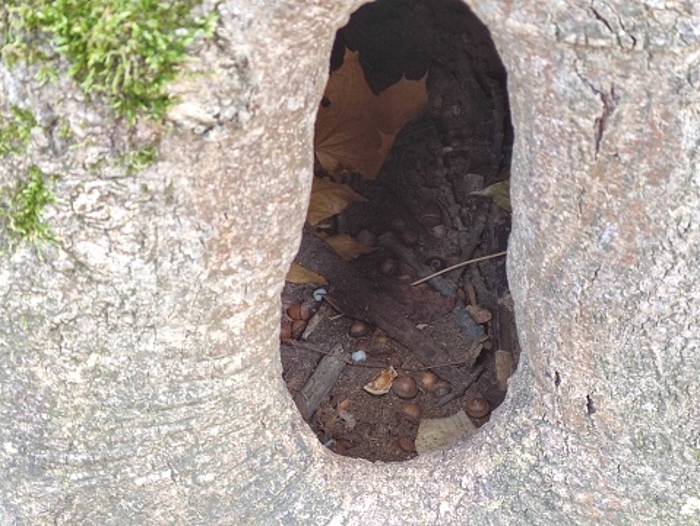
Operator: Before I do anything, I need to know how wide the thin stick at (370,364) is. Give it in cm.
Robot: about 0.3 centimetres
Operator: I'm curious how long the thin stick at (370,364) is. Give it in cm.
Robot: about 11.4 centimetres
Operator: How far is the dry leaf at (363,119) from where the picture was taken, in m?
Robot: about 0.845 metres
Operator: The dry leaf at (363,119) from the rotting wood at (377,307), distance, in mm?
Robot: about 116 millimetres
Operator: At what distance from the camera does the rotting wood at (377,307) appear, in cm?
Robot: about 84.3 centimetres
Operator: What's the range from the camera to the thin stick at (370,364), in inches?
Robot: about 32.8 inches
